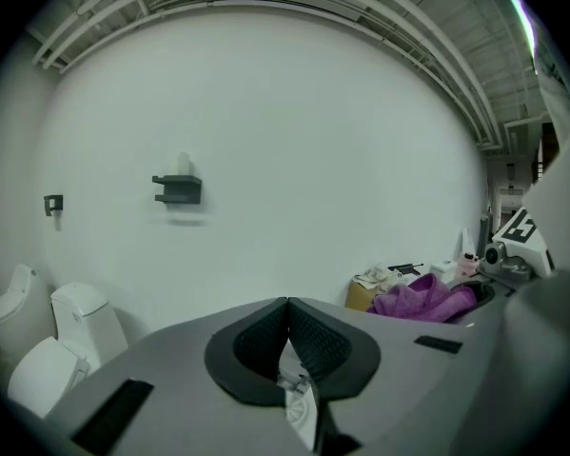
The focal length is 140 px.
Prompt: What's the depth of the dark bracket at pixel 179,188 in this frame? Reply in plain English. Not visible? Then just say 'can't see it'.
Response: That's 18.9 in.

